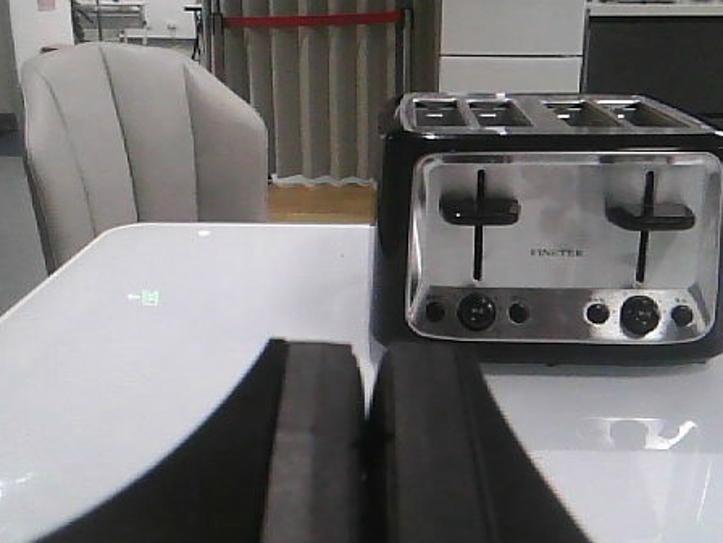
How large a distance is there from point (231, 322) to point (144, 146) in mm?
940

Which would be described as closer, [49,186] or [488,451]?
[488,451]

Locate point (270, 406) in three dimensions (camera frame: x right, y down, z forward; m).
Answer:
(-0.011, 0.017, 0.099)

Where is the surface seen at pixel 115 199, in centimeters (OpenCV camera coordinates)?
(-45.3, -13.3, 146.2)

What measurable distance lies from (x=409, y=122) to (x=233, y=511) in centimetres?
54.9

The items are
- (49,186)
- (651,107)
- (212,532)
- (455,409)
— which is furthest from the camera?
(49,186)

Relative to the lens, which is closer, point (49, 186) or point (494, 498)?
point (494, 498)

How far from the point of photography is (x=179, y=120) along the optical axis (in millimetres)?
1568

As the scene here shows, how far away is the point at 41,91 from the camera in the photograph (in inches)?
53.97

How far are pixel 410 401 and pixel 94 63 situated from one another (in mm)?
1516

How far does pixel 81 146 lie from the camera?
4.614 ft

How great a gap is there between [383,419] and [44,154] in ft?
4.433

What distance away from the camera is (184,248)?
2.876ft

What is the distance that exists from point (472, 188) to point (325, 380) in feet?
1.486

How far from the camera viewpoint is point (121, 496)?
0.256 ft

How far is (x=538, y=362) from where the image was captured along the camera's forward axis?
0.590 m

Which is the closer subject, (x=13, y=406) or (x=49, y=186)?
(x=13, y=406)

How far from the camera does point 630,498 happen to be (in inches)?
17.61

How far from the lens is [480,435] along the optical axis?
94mm

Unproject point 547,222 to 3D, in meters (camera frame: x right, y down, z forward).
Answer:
(0.131, -0.035, 0.552)

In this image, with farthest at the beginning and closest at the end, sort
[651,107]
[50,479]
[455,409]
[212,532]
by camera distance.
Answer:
[651,107] → [50,479] → [455,409] → [212,532]

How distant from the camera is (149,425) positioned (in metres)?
0.525

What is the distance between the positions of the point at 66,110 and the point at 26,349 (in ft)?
2.857
